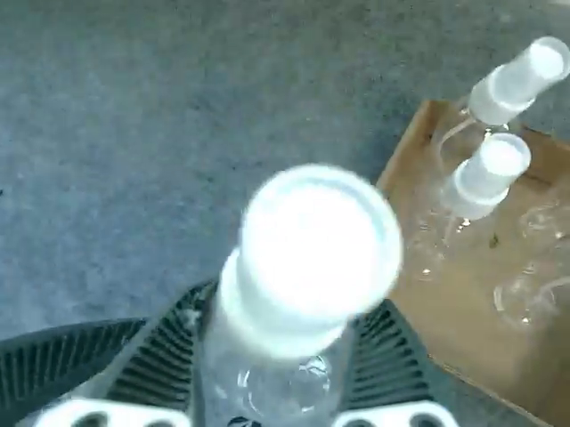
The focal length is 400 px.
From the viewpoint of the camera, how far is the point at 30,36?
0.418 metres

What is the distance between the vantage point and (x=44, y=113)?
37.6cm

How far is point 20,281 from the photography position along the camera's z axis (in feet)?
1.045

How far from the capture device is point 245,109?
34.6cm

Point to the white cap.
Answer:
(312, 237)

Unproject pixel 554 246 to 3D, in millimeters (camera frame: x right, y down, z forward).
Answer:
(174, 22, 272)

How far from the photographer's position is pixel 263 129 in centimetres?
33.7

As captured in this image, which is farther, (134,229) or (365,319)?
(134,229)

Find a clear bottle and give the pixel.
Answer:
[289, 307]

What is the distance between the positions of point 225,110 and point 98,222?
140 mm

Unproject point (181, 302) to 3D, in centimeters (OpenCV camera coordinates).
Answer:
(-3.0, 2.3, 10.6)

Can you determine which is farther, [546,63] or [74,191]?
[74,191]

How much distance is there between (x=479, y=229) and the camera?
283 mm

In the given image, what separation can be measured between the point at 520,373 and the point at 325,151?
7.94 inches

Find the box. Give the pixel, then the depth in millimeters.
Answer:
(464, 342), 260 millimeters

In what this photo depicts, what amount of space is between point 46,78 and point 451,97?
0.376m

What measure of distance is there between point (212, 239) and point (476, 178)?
20.0 cm

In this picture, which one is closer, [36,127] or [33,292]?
[33,292]

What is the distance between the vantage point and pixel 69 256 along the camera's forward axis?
320 millimetres

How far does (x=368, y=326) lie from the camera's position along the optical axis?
10.2cm
